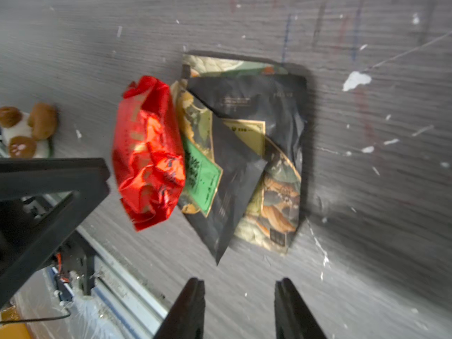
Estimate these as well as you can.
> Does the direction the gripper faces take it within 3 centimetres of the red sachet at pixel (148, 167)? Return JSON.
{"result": false}
